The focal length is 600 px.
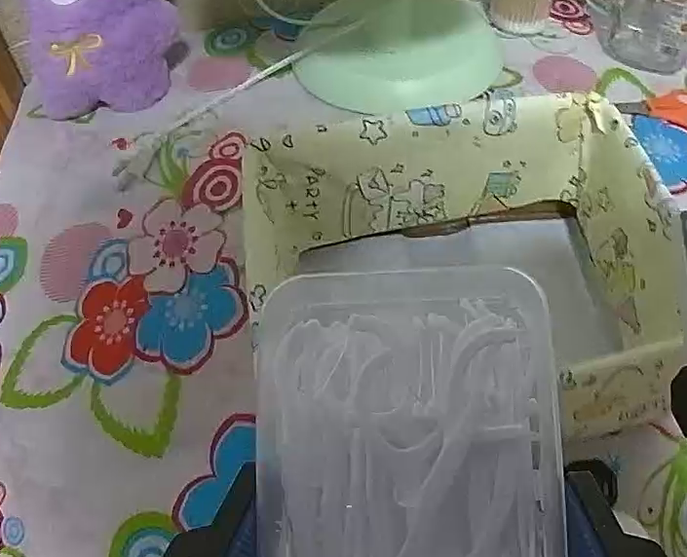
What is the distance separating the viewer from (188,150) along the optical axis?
435 mm

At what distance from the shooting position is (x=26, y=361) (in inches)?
13.58

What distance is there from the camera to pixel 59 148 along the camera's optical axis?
0.455 m

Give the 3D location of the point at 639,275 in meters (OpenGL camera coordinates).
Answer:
(0.150, 0.003, -0.279)

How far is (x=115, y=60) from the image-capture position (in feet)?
1.402

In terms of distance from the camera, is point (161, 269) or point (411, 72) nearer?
point (161, 269)

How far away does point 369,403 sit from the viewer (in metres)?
0.110

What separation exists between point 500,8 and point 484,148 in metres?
0.259

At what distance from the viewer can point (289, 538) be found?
0.104m

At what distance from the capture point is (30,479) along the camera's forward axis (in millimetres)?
301

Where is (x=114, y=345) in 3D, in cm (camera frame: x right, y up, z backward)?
(-14.1, -3.8, -34.6)

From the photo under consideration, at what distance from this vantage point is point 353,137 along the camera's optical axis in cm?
29.3

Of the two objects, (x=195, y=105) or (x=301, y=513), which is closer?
(x=301, y=513)

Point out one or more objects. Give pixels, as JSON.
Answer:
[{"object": "clear floss-pick box", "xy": [406, 480]}]

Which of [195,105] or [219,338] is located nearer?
[219,338]

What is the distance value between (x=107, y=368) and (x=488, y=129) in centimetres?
25.5

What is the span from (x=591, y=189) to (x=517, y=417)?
0.248 meters
